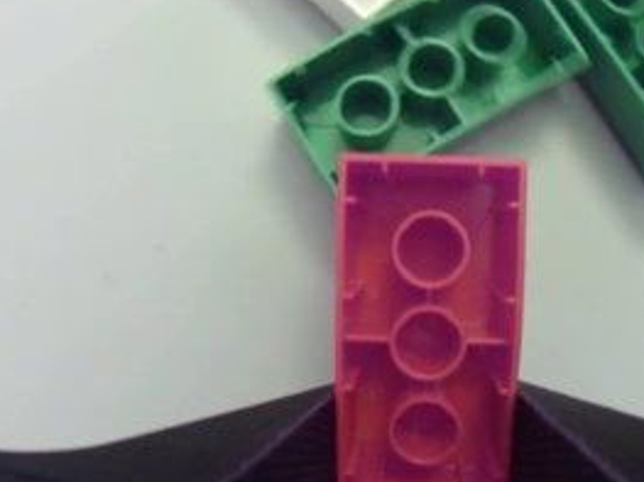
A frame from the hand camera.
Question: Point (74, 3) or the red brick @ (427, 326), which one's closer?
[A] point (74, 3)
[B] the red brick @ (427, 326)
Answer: B

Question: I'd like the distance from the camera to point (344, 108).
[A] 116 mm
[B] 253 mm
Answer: A

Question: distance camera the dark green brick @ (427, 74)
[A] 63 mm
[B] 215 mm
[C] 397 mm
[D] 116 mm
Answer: D

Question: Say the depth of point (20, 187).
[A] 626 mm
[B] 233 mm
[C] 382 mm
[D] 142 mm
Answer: D

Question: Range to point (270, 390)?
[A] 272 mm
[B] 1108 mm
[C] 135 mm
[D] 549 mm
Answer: C

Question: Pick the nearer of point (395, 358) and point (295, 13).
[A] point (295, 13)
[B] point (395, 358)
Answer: B

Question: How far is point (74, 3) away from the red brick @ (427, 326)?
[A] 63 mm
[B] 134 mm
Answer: B

